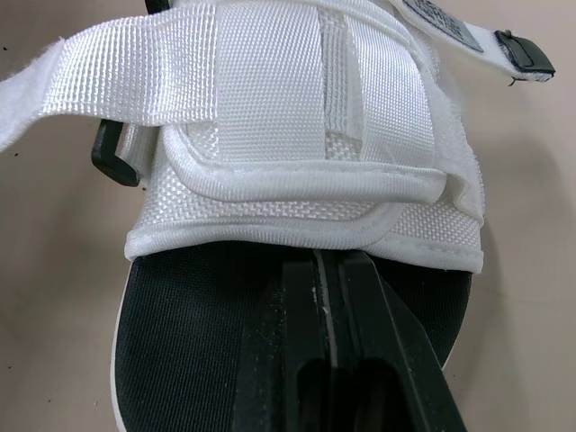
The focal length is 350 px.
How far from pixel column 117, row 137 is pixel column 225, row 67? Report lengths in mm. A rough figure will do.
Estimated: 28 mm.
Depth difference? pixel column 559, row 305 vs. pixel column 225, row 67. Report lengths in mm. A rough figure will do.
I'd say 45 mm.
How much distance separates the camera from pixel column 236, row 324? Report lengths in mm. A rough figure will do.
Roughly 85 mm from the viewpoint.
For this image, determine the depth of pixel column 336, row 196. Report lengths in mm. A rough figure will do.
The depth is 74 mm.
